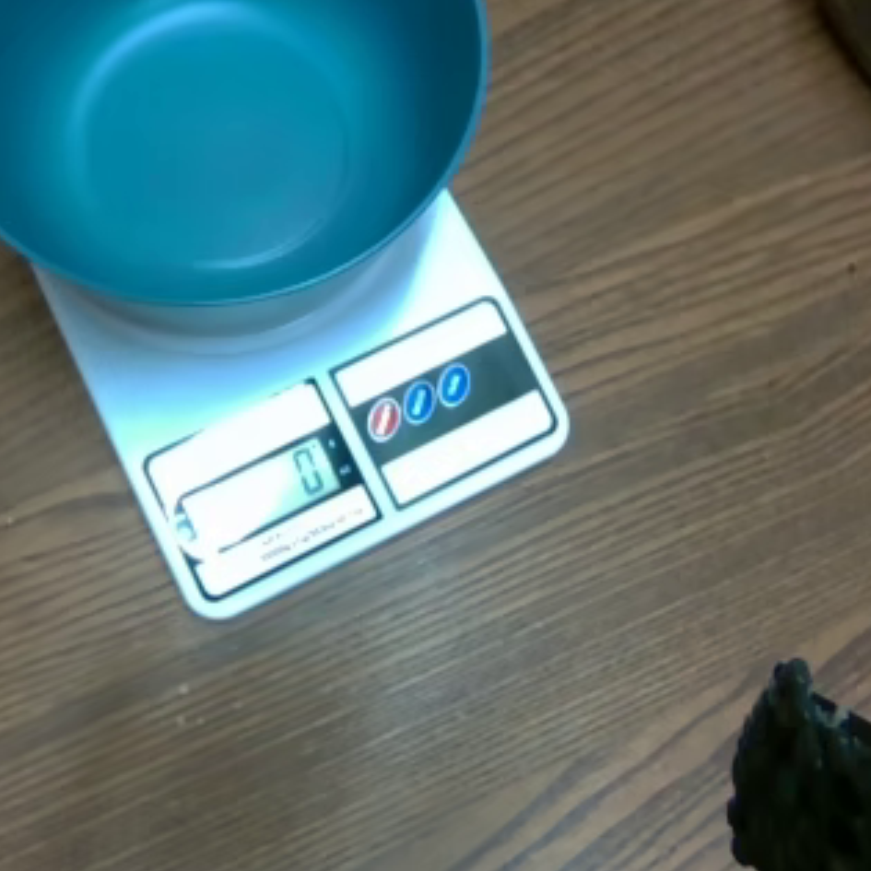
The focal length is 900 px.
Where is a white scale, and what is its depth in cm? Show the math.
Pixel: (311, 432)
Edges: (119, 453), (500, 282)
Span in the image = √((500 - 119)² + (453 - 282)²) = 418 px
Physical span ≈ 15.1 cm
Distance = focal length · physical span / span in the image = 900 · 15.1 / 418 = 32.5 cm
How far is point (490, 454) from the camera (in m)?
0.324
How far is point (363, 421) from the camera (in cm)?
32.1
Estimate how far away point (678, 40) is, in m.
0.388
